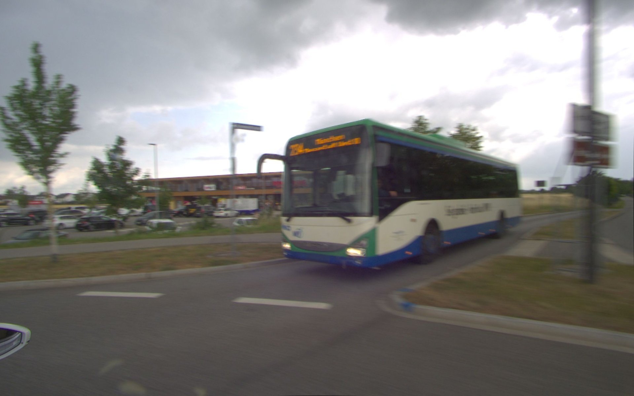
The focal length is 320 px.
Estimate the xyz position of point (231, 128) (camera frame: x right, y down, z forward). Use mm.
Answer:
(-2286, -1927, 8601)

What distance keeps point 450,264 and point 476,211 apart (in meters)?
3.00

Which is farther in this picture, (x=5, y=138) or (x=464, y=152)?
(x=464, y=152)

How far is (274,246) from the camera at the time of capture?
11.0 metres

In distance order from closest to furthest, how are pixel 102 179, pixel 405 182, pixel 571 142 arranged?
pixel 571 142 → pixel 405 182 → pixel 102 179

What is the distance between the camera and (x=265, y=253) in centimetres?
956

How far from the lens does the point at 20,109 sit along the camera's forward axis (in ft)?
25.9

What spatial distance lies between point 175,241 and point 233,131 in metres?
6.12

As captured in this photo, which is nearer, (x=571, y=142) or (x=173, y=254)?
(x=571, y=142)

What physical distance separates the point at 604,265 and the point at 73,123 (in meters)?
12.4

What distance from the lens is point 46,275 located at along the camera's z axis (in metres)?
6.86

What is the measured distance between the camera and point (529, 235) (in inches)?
471

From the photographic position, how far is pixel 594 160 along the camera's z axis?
5.18 m

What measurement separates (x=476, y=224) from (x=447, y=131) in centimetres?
1611

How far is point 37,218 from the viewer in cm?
4220

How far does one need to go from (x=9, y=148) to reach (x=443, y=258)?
10.9 m

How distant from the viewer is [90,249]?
34.7 ft

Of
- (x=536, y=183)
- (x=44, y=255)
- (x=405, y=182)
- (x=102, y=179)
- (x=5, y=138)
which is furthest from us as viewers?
(x=536, y=183)

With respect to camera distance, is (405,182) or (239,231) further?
(239,231)

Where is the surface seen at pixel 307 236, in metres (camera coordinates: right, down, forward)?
(-0.20, 0.66, 6.89)

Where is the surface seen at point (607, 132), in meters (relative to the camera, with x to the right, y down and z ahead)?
(5.52, -1.30, 6.17)

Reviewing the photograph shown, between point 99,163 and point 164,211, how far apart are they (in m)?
17.9

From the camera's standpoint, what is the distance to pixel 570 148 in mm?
5468
